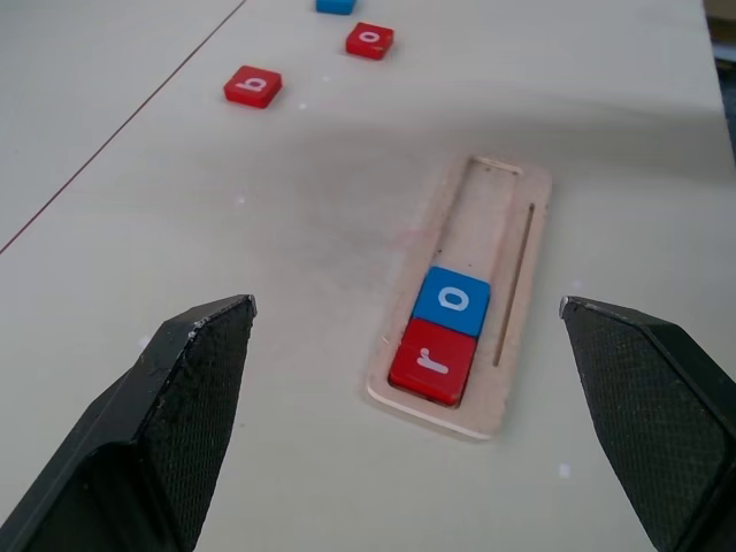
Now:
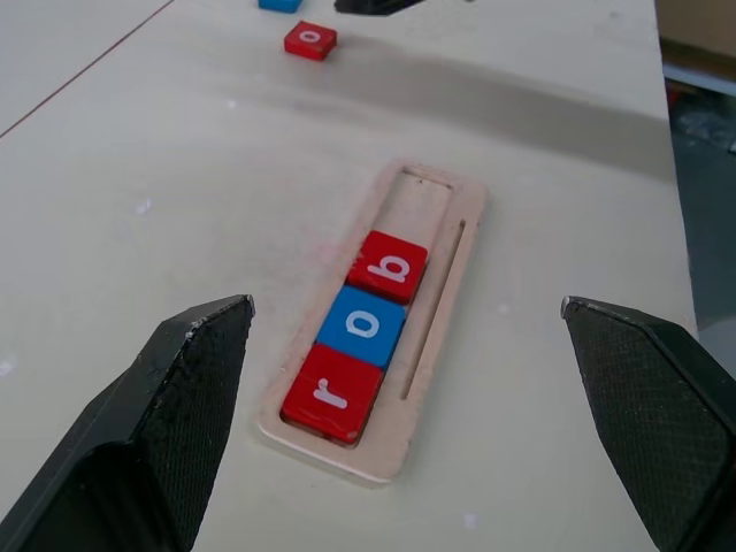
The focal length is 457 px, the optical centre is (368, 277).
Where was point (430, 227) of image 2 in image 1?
[502, 210]
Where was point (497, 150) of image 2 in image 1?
[556, 136]
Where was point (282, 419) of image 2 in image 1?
[390, 383]
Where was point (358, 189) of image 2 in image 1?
[430, 178]
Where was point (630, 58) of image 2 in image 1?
[678, 40]
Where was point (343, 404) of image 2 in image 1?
[444, 370]
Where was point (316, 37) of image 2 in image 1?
[375, 37]
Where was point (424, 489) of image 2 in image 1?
[522, 443]
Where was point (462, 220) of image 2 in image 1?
[531, 203]
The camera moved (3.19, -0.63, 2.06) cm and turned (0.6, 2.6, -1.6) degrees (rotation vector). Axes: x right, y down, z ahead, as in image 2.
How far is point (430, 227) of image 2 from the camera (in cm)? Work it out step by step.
In image 1: (502, 210)
Lens distortion: small
Corrected for the turn = (502, 210) rotated by (-0.6, -2.6, 1.6) degrees = (481, 219)
Parallax in x = 481 - 430 = 51 px
Pixels from centre = 481 - 368 = 113 px
Depth = (focal length * move right - pixels from centre * move ahead) / parallax = (457 * 3.19 - 113 * 2.06) / 51 = (1457.83 - 232.78) / 51 = 1225.05 / 51 = 24.0 cm
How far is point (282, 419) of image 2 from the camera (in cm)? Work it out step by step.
In image 1: (390, 383)
Lens distortion: small
Corrected for the turn = (390, 383) rotated by (-0.6, -2.6, 1.6) degrees = (366, 388)
Parallax in x = 366 - 282 = 84 px
Pixels from centre = 366 - 368 = -2 px
Depth = (focal length * move right - pixels from centre * move ahead) / parallax = (457 * 3.19 - (-2) * 2.06) / 84 = (1457.83 - (-4.12)) / 84 = 1461.95 / 84 = 17.4 cm
